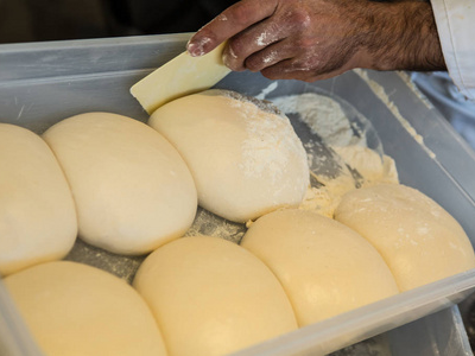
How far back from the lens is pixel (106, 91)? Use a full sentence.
The photo places pixel (106, 91) at a depth of 661 millimeters.

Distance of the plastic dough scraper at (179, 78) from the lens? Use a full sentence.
The distance from the camera to the plastic dough scraper at (179, 78) is 662 millimeters.

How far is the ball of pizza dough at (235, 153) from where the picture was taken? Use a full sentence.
The camera is separated from the ball of pizza dough at (235, 153) by 644 millimeters.

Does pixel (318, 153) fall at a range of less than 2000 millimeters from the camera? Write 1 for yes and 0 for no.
1

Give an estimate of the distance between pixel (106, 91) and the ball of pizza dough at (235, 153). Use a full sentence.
Pixel (106, 91) and the ball of pizza dough at (235, 153) are 122 millimeters apart.

